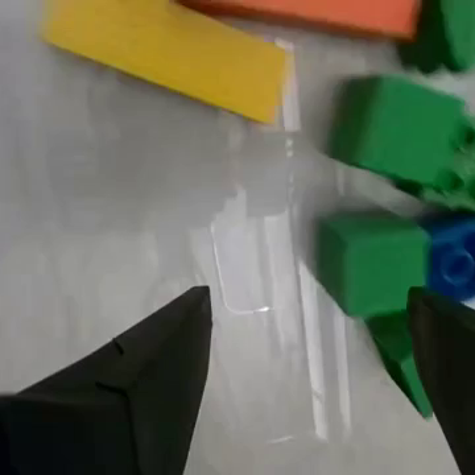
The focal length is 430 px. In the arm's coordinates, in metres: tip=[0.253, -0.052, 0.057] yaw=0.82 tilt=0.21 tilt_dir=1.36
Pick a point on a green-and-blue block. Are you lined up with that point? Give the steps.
Green-and-blue block: at (409, 264)
Going straight down, the gripper lands at: (262, 245)
Error right in the image ~ 0.047 m
Error up in the image ~ -0.001 m
Image right, in the arm's axes = (cos(yaw), sin(yaw)) = (cos(0.82), sin(0.82)) = (0.682, 0.731)
Image up, in the arm's axes = (-sin(yaw), cos(yaw)) = (-0.731, 0.682)
Move = error right * image right + error up * image up = 0.047 * (0.682, 0.731) + (-0.001) * (-0.731, 0.682) = (0.033, 0.034) m
Goal = tip + move = (0.253, -0.052) + (0.033, 0.034) = (0.286, -0.018) m
Length of the move = sqrt(0.033**2 + 0.034**2) = 0.047 m
Lined up (within 0.02 m)? 0.047 >= 0.02, so no
